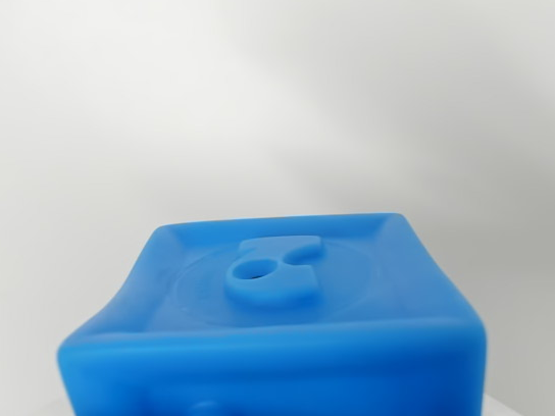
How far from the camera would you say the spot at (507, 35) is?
203mm
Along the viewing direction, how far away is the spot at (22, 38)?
210mm
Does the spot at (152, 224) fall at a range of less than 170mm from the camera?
No
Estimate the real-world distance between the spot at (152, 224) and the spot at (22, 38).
89mm
